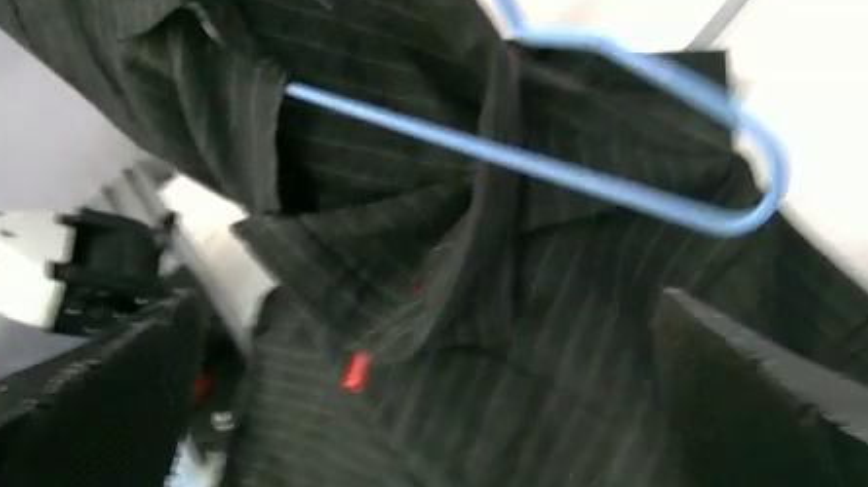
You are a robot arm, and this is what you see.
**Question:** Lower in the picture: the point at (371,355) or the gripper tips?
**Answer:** the point at (371,355)

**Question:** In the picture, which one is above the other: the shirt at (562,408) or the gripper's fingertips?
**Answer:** the gripper's fingertips

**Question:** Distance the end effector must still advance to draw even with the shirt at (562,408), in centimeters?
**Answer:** approximately 6.5 centimeters

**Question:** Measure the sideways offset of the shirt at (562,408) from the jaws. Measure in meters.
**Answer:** 0.056 meters right

